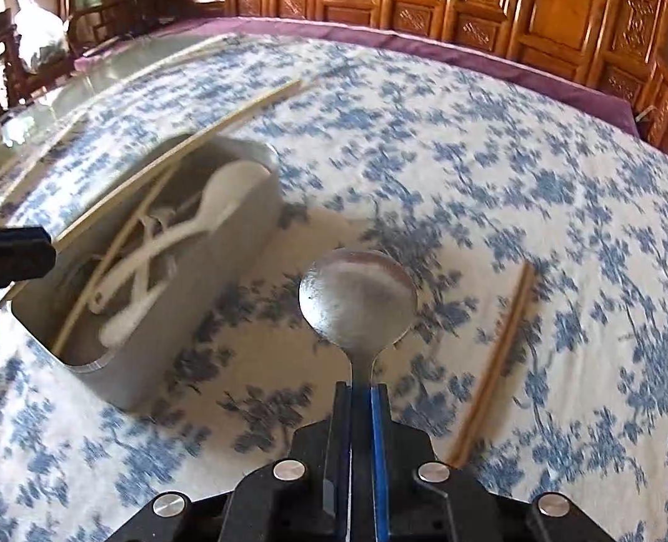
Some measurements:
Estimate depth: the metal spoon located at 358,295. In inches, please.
5.7 in
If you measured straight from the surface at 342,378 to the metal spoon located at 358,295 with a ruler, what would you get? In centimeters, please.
8.8 cm
